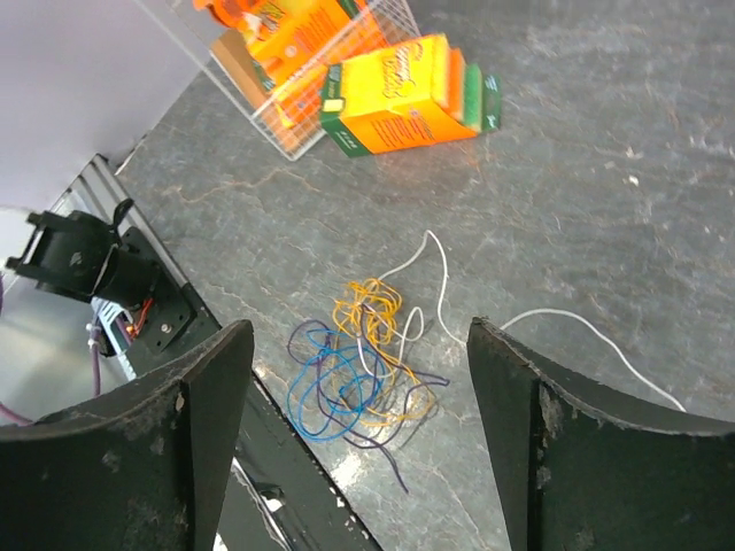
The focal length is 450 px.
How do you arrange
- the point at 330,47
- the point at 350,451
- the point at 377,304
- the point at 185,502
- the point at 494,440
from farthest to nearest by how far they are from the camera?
the point at 330,47, the point at 377,304, the point at 350,451, the point at 494,440, the point at 185,502

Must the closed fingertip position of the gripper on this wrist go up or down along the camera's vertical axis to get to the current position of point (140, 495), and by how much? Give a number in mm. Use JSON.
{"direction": "down", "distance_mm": 19}

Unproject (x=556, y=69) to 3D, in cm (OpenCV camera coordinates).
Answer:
(17.9, -19.4, 41.8)

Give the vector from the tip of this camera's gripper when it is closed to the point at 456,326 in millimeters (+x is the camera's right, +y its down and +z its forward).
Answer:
(79, 24, 231)

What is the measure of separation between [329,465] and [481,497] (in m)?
0.13

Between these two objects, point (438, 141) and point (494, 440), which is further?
point (438, 141)

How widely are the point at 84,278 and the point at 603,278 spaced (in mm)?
478

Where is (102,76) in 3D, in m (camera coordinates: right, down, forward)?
(-0.393, -0.299, 0.664)

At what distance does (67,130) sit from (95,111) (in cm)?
5.1

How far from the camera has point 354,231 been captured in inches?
18.01

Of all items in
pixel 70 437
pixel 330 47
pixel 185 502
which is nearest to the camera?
pixel 70 437

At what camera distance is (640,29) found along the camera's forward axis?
395mm

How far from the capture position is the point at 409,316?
402 millimetres

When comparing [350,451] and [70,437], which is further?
[350,451]

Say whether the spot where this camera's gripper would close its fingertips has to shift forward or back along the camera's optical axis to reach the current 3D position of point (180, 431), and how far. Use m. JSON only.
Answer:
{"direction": "back", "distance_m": 0.058}

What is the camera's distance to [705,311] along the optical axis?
0.31m

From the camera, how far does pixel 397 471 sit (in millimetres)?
362

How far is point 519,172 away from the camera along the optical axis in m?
0.40

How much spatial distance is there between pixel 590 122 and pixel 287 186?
316 mm

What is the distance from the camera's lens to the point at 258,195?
21.02 inches

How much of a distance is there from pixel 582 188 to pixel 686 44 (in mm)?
151

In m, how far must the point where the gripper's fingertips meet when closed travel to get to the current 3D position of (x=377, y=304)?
0.27

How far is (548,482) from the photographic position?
3.45 inches

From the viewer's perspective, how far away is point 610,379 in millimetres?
319

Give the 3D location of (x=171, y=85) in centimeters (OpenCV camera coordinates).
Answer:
(-31.5, -31.0, 72.4)

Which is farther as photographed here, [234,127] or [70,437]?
[234,127]

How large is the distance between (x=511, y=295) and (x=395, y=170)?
0.585 feet
